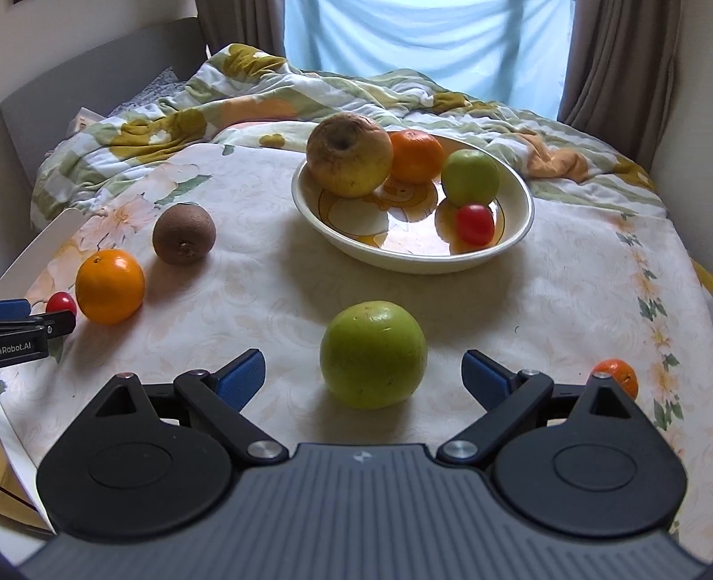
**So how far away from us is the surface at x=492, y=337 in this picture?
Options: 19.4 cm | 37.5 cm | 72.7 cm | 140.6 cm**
19.4 cm

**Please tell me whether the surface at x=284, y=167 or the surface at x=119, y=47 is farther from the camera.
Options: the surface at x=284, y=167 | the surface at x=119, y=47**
the surface at x=119, y=47

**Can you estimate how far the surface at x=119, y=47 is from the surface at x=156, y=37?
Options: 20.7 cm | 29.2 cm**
20.7 cm

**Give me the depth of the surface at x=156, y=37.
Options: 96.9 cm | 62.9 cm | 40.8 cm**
96.9 cm

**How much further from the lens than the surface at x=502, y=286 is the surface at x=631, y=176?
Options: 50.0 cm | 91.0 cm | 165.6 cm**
50.0 cm

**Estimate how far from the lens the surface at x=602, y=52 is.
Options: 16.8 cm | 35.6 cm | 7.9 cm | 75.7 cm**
75.7 cm

